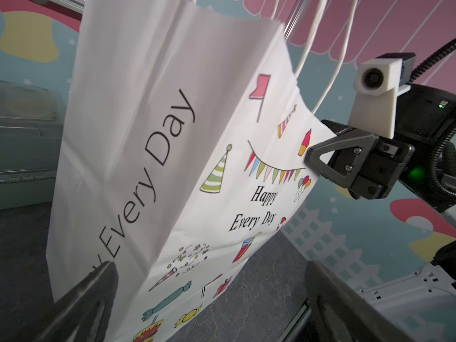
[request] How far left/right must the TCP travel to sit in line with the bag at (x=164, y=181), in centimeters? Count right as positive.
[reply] -2.9
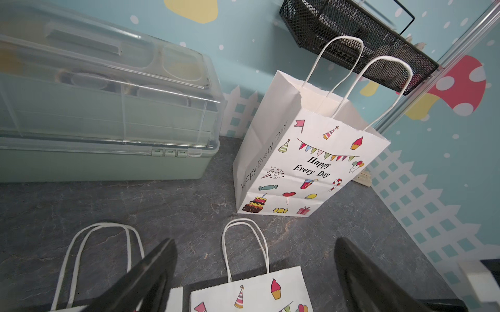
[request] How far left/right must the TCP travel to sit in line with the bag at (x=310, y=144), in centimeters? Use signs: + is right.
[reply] 9.8
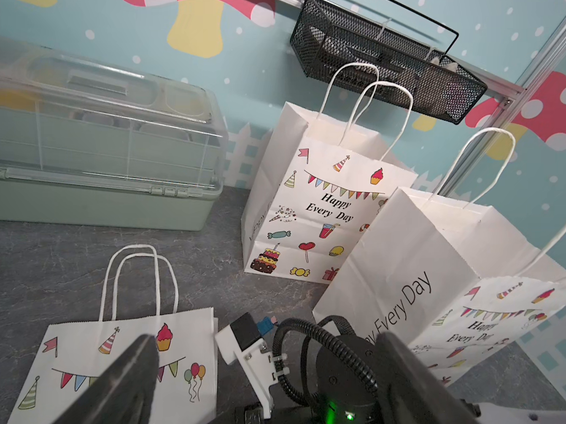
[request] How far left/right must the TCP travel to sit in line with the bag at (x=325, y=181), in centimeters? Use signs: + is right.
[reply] 10.2
